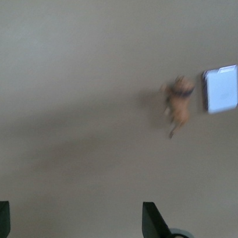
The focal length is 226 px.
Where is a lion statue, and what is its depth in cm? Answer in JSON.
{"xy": [178, 104], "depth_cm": 46.5}
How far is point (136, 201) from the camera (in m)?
0.497
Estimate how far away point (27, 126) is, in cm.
42.1
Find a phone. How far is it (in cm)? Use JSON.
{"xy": [222, 89], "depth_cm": 46.1}
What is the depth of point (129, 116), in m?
0.454
